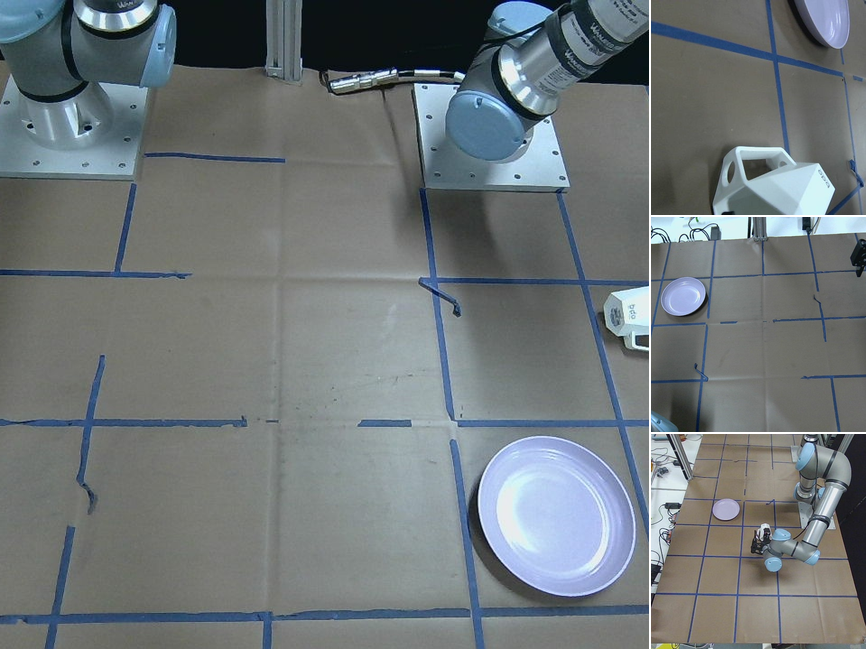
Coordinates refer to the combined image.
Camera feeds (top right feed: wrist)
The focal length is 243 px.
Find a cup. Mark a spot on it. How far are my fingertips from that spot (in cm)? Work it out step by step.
Where the fingertips would meet: at (811, 214), depth ≈ 16.0 cm
Cup: at (775, 207), depth ≈ 17.9 cm
Forward = object depth - fingertip depth = 17.9 - 16.0 = 1.9 cm
Right of the fingertips ≈ -2.5 cm
Down from the fingertips ≈ 0.2 cm
Straight-line distance = √(forward² + right² + down²) = √(1.9² + (-2.5)² + 0.2²) = 3.1 cm
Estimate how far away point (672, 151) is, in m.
0.18
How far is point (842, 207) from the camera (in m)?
0.44
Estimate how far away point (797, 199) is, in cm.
19.6
